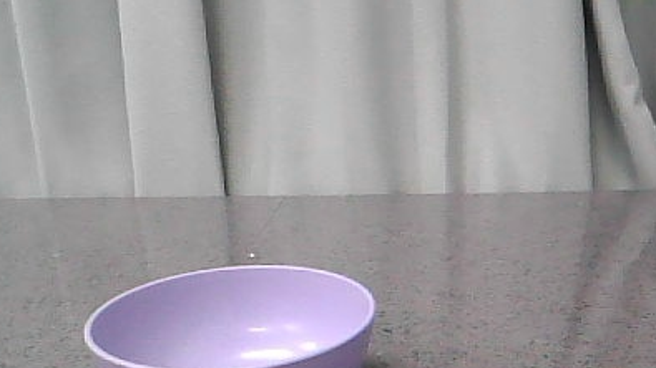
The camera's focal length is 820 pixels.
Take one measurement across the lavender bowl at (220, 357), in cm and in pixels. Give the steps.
Real size ≈ 11.5 cm
Edge pixels: (97, 366), (365, 347)
Size in pixels = sqrt((365 - 97)^2 + (366 - 347)^2) = 269 px
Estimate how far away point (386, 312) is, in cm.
54.2
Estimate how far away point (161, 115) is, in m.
0.831
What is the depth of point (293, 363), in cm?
33.8
